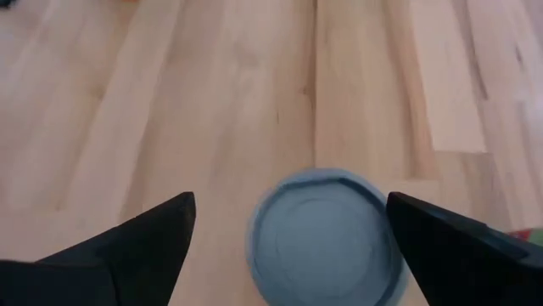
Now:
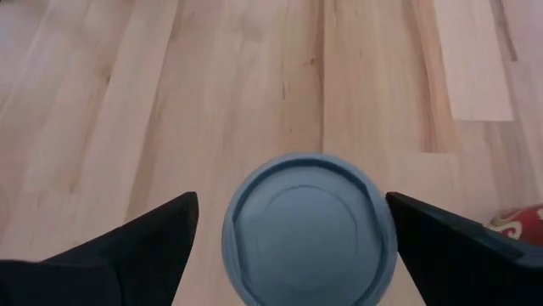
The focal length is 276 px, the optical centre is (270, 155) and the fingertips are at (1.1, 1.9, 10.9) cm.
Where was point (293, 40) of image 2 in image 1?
[286, 69]
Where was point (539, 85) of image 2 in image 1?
[506, 122]
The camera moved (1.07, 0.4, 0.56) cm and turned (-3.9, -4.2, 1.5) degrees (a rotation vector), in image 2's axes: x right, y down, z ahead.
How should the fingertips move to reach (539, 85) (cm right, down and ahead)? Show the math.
Same point in image 1: (506, 122)
Lens distortion: small
Corrected for the turn = (506, 122) rotated by (3.9, 4.2, -1.5) degrees = (545, 93)
Disparity in y = 93 - 85 = 8 px, too small to triangulate
Depth by eye ~ 20.3 cm
Right of the camera ~ 20.0 cm
Down from the camera ~ -5.2 cm
From the fingertips = (right, down, depth) - fingertips = (20.0, -5.2, 20.3) - (1.1, 1.9, 10.9) = (18.9, -7.1, 9.4) cm
Between the fingers? no
